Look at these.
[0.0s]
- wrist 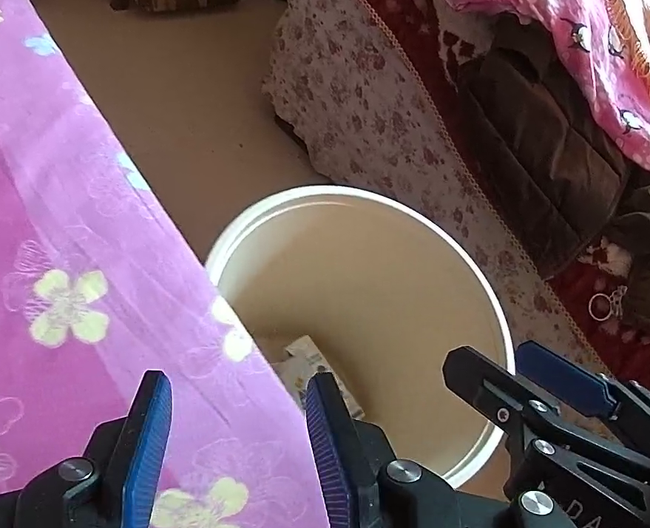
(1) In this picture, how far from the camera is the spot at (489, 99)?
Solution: Approximately 51.6 cm
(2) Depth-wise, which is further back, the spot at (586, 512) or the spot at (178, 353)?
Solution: The spot at (178, 353)
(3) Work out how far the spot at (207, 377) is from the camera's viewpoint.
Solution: Approximately 18.0 cm
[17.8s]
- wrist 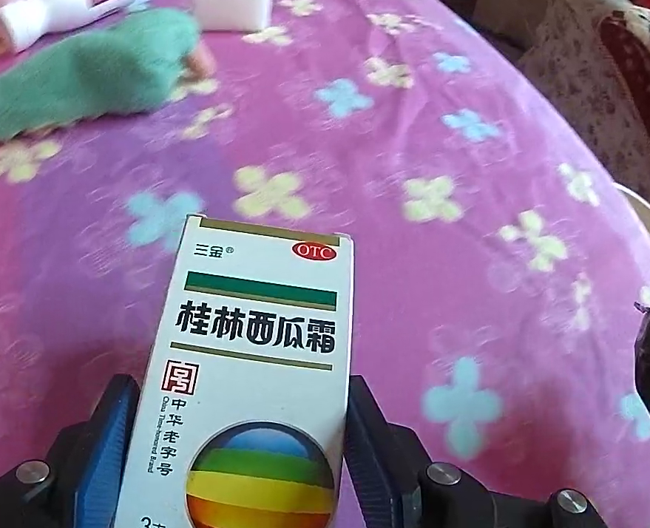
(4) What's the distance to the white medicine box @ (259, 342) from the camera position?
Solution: Approximately 11.3 cm
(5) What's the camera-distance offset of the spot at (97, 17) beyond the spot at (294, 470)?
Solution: Approximately 18.3 cm
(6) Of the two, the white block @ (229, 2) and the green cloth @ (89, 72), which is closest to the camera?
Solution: The green cloth
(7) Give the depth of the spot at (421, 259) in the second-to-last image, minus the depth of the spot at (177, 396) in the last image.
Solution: 33.4 cm
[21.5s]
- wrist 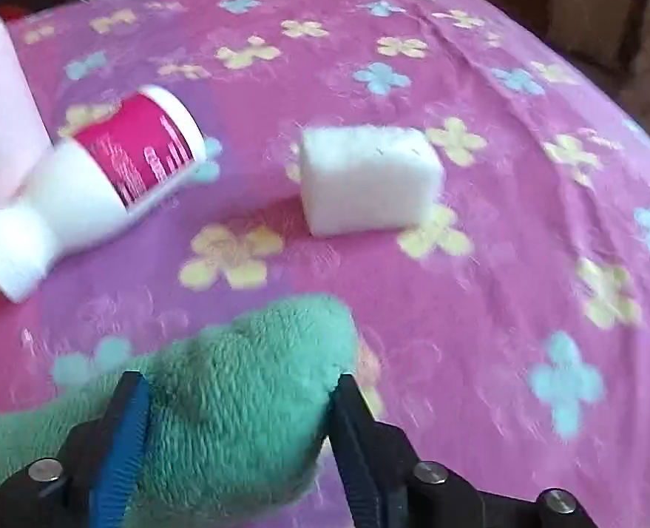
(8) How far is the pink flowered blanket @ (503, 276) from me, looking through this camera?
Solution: Approximately 19.0 cm
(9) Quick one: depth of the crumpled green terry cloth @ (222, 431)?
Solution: Approximately 9.7 cm
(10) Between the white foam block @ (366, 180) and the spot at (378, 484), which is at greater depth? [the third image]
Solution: The white foam block @ (366, 180)
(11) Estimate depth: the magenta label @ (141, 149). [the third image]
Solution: Approximately 17.2 cm
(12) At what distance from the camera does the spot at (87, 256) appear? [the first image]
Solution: Approximately 19.0 cm
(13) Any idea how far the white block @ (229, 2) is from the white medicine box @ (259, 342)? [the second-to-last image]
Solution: Approximately 28.0 cm
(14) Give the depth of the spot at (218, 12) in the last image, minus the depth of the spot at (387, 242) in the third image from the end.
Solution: -8.1 cm
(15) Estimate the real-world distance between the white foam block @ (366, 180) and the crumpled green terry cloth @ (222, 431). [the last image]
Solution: Approximately 11.8 cm
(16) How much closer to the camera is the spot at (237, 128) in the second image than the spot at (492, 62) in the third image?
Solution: 7.1 cm
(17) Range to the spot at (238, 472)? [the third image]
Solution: Approximately 9.6 cm
